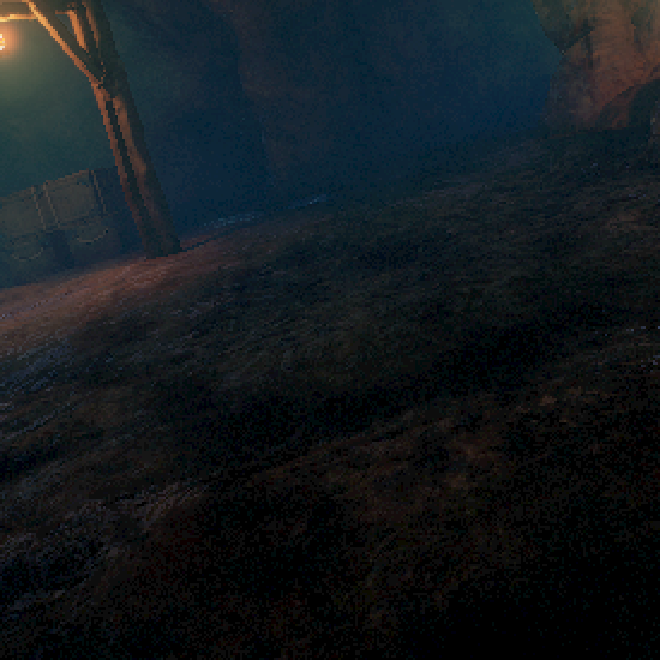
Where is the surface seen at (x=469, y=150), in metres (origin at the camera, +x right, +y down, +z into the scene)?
(2.29, -3.05, 12.67)

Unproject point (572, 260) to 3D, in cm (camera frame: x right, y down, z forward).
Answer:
(150, -47, 490)

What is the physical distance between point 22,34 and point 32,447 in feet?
47.1

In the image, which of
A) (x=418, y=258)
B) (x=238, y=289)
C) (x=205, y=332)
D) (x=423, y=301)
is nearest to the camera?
(x=423, y=301)

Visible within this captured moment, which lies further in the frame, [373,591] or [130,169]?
[130,169]

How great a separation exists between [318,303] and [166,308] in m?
1.88

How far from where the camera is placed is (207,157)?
1715cm

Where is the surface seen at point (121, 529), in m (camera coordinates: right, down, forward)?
(-0.77, 0.70, 2.86)

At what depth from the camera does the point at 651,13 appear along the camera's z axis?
9.85m

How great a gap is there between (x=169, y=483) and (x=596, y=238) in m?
3.34

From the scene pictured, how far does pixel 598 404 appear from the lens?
2.56m

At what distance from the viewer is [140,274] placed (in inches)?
406

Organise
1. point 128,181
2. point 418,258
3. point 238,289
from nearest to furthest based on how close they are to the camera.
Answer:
point 418,258 → point 238,289 → point 128,181

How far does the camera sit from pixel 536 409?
2.68m

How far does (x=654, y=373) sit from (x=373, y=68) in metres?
14.7

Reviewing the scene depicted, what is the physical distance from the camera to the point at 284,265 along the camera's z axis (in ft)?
27.0

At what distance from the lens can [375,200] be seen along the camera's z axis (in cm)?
1134

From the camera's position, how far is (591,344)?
345cm

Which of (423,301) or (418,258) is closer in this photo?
(423,301)

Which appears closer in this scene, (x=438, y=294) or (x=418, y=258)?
(x=438, y=294)

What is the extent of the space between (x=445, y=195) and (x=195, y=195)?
963 cm

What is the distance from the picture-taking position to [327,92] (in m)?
14.9

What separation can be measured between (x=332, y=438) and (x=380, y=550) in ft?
3.42
